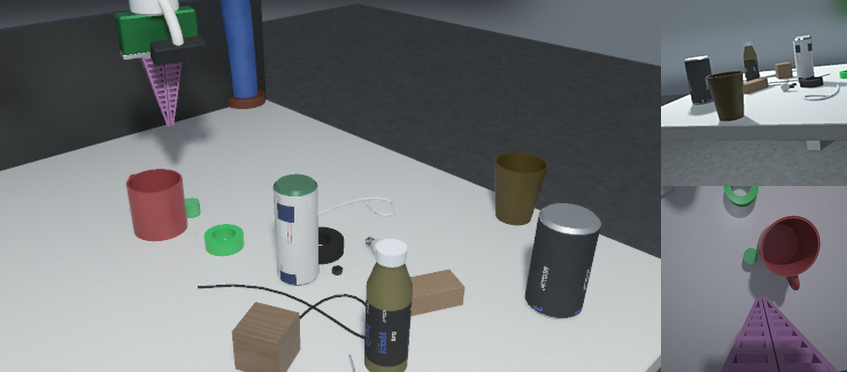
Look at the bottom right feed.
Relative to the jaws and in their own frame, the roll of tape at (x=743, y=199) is 2.2 cm left, 11.1 cm up and 11.8 cm forward.
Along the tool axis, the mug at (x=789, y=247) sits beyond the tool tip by 13.3 cm.
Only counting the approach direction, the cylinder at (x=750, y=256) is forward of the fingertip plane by 11.7 cm.
